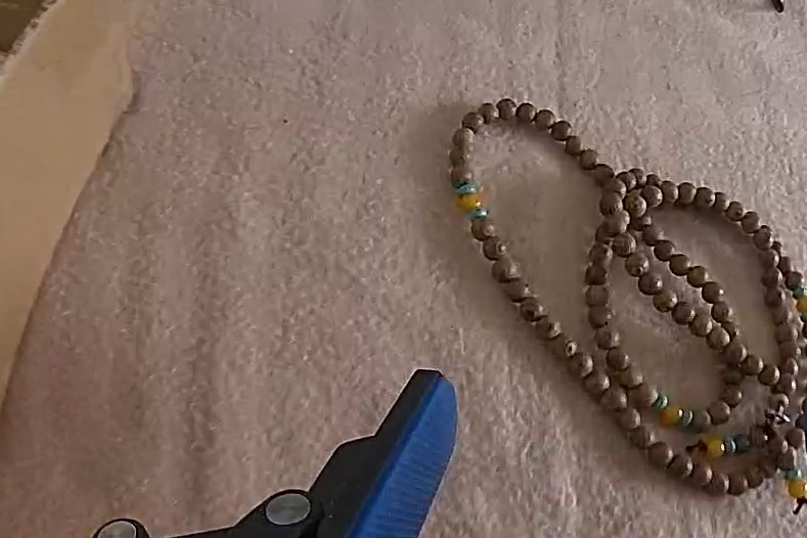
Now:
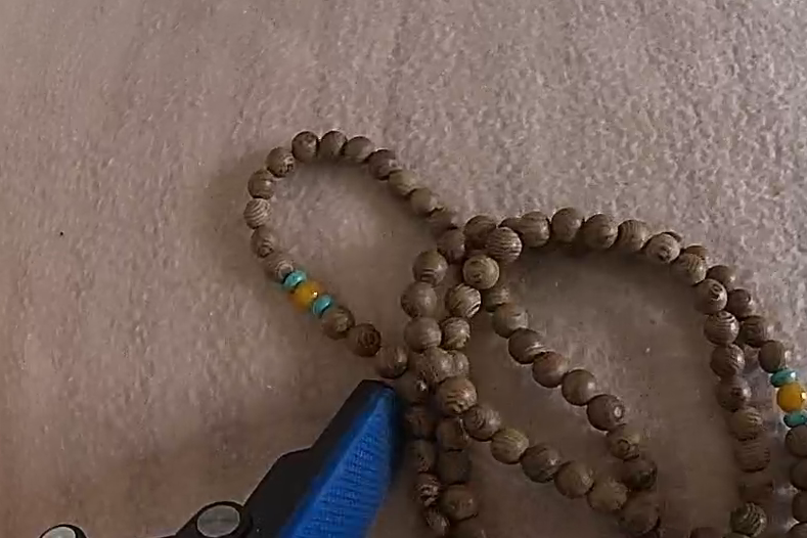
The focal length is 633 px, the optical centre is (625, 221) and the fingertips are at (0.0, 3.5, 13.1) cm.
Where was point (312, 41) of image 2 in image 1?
[497, 33]
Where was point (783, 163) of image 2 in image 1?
[793, 177]
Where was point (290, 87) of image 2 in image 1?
[487, 62]
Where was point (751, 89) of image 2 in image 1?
[773, 130]
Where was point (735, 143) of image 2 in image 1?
[767, 160]
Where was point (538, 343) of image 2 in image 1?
[674, 249]
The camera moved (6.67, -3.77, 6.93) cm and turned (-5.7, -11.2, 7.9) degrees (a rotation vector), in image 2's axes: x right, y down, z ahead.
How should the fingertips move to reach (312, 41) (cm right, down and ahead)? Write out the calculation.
Same point in image 1: (497, 33)
Lens distortion: too large to triangulate
Depth by eye ≈ 14.3 cm
Right of the camera ≈ -8.0 cm
Down from the camera ≈ -4.6 cm
Offset = (right, down, depth) − fingertips = (-8.0, -4.6, 14.3) − (0.0, 3.5, 13.1) = (-8.0, -8.1, 1.2) cm
If I closed now, would that point be between the fingertips? no
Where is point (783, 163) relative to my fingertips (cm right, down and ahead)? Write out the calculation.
Same point in image 1: (793, 177)
Lens distortion: small
Without the rotation = (793, 177) rotated by (5.7, 11.2, -7.9) degrees = (925, 73)
Disparity in x = 925 − 783 = 142 px
Pixels from centre = 925 − 625 = 300 px
Depth = (focal length × move right − pixels from centre × move ahead) ÷ disparity = (633 × 6.67 − 300 × 6.93) ÷ 142 = (4222.11 − 2079) ÷ 142 = 2143.11 ÷ 142 = 15.1 cm
Right of the camera = (x − centre x) × depth ÷ focal length = (783 − 625) × 15.1 ÷ 633 = 3.8 cm
Down from the camera = (y − centre y) × depth ÷ focal length = (163 − 221) × 15.1 ÷ 633 = -1.4 cm
Offset = (right, down, depth) − fingertips = (3.8, -1.4, 15.1) − (0.0, 3.5, 13.1) = (3.8, -4.9, 2.0) cm
If I closed now, would that point be between the fingertips? no
